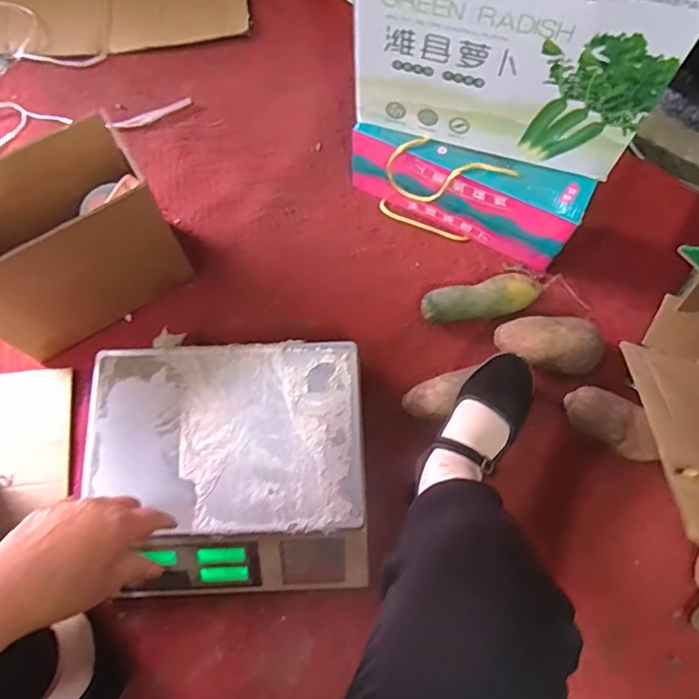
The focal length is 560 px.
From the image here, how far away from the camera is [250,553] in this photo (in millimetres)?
688

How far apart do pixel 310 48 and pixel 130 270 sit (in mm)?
550

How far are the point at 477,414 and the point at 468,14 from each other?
447 millimetres

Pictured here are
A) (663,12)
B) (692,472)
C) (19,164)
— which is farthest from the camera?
(19,164)

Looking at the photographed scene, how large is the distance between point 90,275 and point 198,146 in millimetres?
352

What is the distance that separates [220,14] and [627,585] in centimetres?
113.6

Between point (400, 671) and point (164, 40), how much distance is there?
3.639ft

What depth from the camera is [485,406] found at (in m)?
0.68

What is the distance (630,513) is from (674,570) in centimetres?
8.4

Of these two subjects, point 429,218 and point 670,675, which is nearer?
point 670,675

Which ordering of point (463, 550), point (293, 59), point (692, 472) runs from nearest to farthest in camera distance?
1. point (463, 550)
2. point (692, 472)
3. point (293, 59)

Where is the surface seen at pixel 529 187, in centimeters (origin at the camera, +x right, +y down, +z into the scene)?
(24.3, -21.8, 75.2)

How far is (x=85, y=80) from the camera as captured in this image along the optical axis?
3.318ft

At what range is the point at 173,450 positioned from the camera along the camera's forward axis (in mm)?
683

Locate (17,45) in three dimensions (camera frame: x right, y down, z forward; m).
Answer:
(-0.600, -0.550, 1.009)

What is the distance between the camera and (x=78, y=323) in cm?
79.3

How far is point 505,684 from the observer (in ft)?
1.08

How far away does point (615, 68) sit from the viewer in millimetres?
601

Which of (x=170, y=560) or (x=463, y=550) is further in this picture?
(x=170, y=560)

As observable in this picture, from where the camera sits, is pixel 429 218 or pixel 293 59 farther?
pixel 293 59

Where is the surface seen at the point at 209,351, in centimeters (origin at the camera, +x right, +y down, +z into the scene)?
(-18.1, 0.3, 72.3)

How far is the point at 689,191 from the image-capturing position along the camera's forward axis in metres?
0.90

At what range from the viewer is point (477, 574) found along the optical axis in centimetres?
35.1
